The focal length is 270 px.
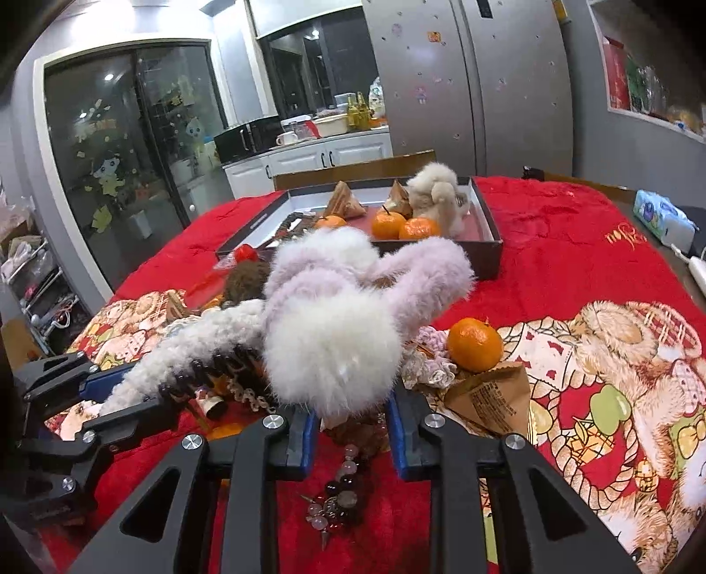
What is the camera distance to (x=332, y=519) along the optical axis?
0.347 ft

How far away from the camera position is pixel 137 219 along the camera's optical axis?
127.7cm

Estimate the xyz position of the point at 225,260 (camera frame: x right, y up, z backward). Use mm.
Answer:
(-112, 35, -219)

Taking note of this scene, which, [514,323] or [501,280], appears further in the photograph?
[501,280]

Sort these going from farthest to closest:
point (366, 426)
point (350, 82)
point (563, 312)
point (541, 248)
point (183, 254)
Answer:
point (350, 82) → point (183, 254) → point (541, 248) → point (563, 312) → point (366, 426)

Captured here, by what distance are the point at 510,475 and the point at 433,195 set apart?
0.27m

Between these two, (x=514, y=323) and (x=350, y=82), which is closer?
(x=514, y=323)

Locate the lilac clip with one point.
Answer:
(336, 309)

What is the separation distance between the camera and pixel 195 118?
1489 mm

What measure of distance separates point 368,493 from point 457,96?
1.32 m

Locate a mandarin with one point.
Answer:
(475, 345)

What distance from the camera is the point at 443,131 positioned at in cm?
99.9

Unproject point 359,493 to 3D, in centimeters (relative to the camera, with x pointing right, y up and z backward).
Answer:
(0.3, -10.1, -11.7)

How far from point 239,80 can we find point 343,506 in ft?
8.32

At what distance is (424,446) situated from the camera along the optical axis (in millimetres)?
70

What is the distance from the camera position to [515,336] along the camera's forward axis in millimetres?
176

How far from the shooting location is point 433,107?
93.2cm

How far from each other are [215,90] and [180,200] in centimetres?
103.8

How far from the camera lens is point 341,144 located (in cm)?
170.3
